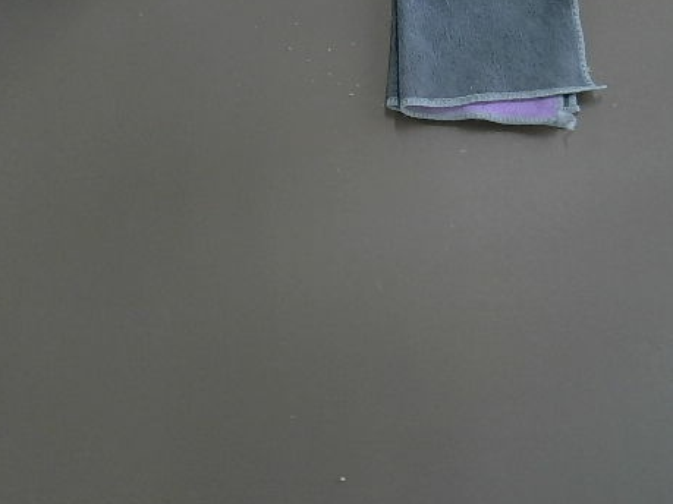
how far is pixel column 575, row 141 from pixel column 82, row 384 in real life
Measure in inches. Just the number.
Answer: 13
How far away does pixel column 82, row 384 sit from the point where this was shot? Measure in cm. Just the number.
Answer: 39
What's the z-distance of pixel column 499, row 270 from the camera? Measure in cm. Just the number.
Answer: 40
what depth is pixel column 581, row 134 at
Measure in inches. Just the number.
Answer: 17
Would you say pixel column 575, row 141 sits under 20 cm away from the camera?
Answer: no
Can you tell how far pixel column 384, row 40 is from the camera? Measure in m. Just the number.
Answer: 0.46
